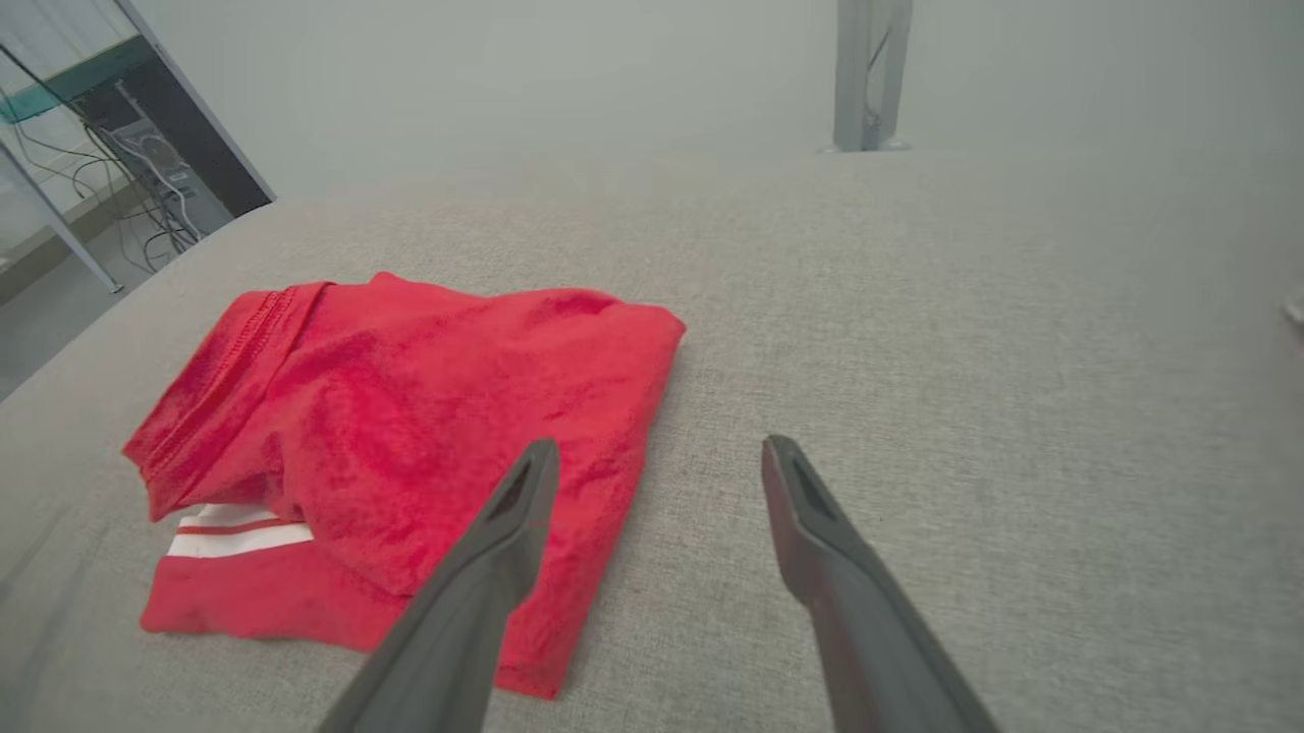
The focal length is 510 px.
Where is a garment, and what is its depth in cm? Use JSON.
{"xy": [398, 429], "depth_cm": 19.2}
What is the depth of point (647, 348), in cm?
19.8
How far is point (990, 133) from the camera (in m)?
0.547
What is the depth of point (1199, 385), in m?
0.172
